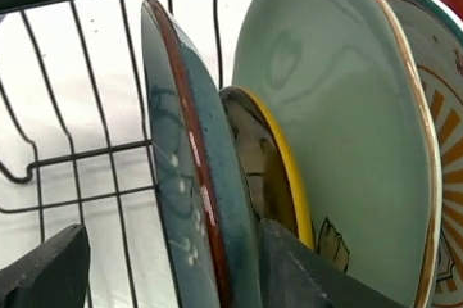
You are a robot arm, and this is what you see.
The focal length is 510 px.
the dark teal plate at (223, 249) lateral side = right
